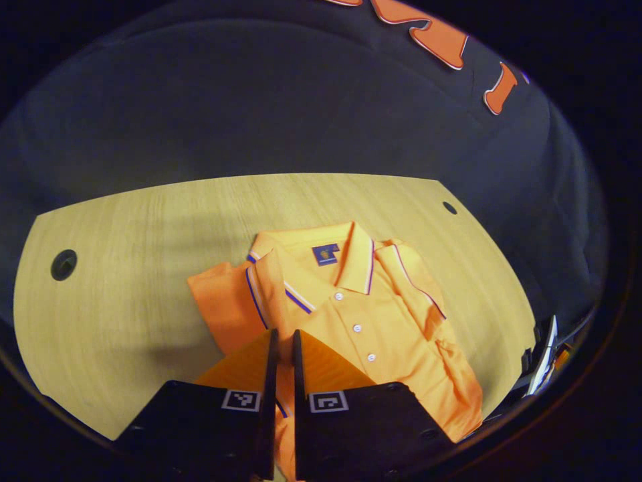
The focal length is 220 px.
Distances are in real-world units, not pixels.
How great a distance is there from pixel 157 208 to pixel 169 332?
0.196m

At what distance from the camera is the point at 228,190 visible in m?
0.297

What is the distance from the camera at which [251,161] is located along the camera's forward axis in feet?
1.008

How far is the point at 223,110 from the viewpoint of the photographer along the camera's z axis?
0.680 feet

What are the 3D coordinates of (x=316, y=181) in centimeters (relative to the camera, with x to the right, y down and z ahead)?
(-0.5, -12.4, 37.9)

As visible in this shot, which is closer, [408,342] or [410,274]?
[408,342]

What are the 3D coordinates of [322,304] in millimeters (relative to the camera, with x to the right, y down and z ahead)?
(3, 82, 233)

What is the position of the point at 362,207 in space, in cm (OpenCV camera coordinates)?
(7.4, -6.6, 37.4)

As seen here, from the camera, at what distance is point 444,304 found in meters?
0.295

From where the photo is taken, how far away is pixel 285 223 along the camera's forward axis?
0.963 ft

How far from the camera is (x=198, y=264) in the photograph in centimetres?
21.2

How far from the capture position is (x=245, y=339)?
17.3 centimetres

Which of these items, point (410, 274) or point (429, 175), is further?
point (429, 175)

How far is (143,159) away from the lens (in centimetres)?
20.5

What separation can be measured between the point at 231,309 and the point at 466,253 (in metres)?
0.490

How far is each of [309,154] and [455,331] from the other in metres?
0.412

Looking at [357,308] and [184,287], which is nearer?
[184,287]

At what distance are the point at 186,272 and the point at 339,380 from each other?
19.9 centimetres

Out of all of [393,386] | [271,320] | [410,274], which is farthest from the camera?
[410,274]

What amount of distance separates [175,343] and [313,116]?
1.210 ft

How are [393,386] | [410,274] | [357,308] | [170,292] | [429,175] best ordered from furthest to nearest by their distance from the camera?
1. [429,175]
2. [410,274]
3. [357,308]
4. [170,292]
5. [393,386]

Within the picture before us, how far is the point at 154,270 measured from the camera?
0.601ft

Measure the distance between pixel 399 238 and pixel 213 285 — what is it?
300 mm
